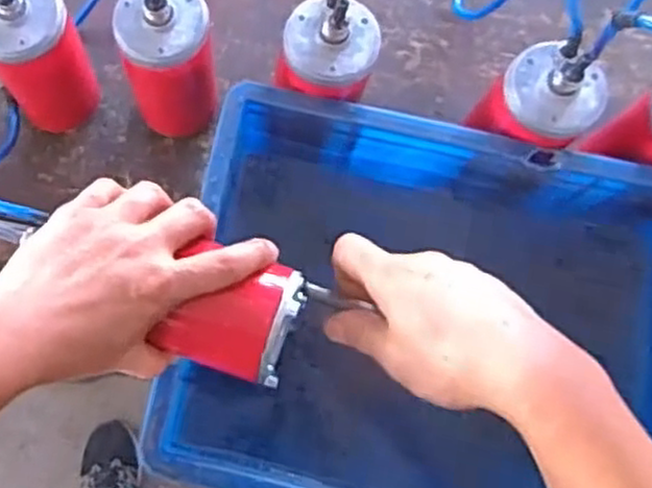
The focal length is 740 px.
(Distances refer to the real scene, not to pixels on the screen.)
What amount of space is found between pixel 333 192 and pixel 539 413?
30.9cm

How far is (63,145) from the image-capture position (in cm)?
70.0

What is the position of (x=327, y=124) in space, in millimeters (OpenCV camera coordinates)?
(-1, -94, 581)

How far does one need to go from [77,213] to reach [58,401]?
106.5cm

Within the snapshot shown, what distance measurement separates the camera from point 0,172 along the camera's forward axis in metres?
0.679

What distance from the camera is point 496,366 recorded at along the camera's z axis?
1.300ft

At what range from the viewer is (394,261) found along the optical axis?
450 mm

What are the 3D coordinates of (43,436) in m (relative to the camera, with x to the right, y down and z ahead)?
(-0.537, 0.364, 1.376)

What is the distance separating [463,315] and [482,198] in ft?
0.840

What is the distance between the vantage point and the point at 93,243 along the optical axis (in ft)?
1.394

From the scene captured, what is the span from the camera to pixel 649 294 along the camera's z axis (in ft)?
2.161

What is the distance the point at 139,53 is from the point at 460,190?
0.291 m

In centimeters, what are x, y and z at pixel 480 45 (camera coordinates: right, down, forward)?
(15.6, -20.6, 77.7)

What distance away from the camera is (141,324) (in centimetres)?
42.6

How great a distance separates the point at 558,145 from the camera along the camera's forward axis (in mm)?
595

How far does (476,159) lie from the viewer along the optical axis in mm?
590

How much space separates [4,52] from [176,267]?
23.5 centimetres
